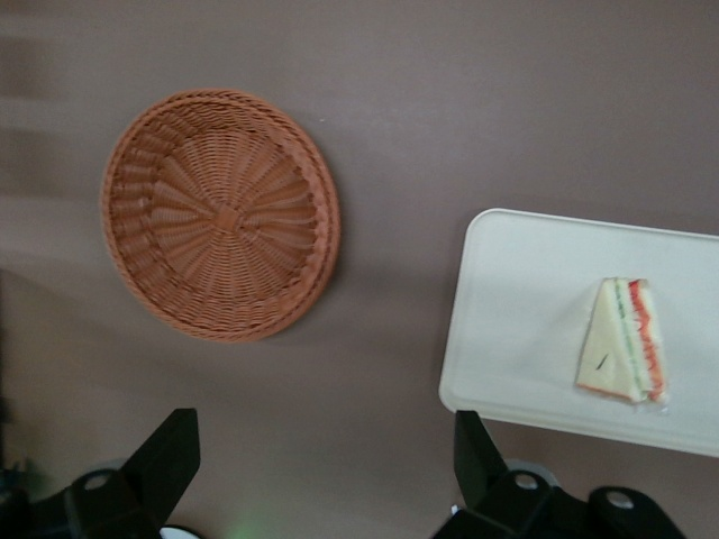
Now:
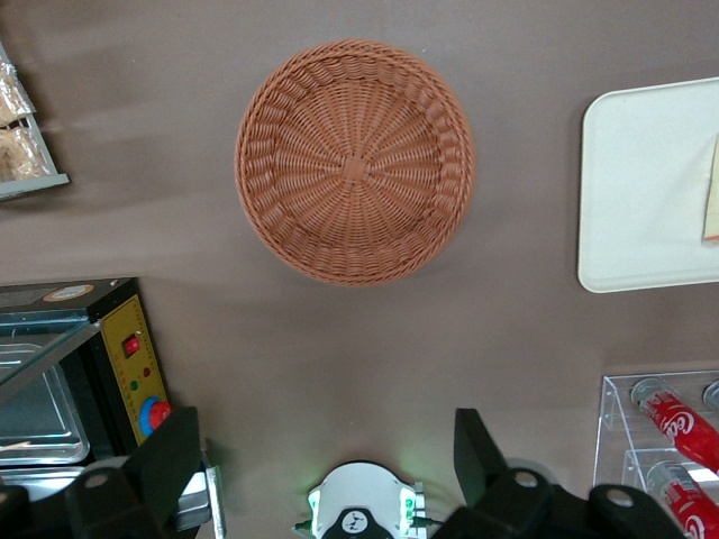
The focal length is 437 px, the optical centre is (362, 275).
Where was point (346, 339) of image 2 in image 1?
[193, 390]
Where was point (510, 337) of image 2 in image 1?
[361, 435]
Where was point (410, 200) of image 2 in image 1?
[278, 264]
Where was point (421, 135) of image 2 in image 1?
[300, 202]
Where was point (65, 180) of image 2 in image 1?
out of view
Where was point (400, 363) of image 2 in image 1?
[243, 431]
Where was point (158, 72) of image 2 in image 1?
[64, 74]
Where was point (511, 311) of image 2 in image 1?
[367, 408]
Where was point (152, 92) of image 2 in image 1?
[53, 92]
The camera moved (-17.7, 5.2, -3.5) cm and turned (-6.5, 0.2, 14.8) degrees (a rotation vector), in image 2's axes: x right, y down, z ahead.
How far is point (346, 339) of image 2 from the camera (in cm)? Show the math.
Same point in image 1: (193, 390)
Lens distortion: small
Without the rotation = (193, 390) rotated by (6.5, -0.2, -14.8) degrees = (224, 377)
Disparity in x = 224 − 346 = -122 px
Pixels from centre = 224 − 362 = -138 px
Depth = (focal length × move right − pixels from centre × move ahead) / disparity = (437 × (-17.7) − (-138) × (-3.5)) / (-122) = (-7734.9 − 483) / (-122) = -8217.9 / (-122) = 67.4 cm
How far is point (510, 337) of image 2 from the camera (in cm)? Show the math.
Same point in image 1: (361, 435)
Lens distortion: small
Without the rotation = (361, 435) rotated by (6.5, -0.2, -14.8) degrees = (393, 377)
Disparity in x = 393 − 510 = -117 px
Pixels from centre = 393 − 362 = 31 px
Depth = (focal length × move right − pixels from centre × move ahead) / disparity = (437 × (-17.7) − 31 × (-3.5)) / (-117) = (-7734.9 − (-108.5)) / (-117) = -7626.4 / (-117) = 65.2 cm
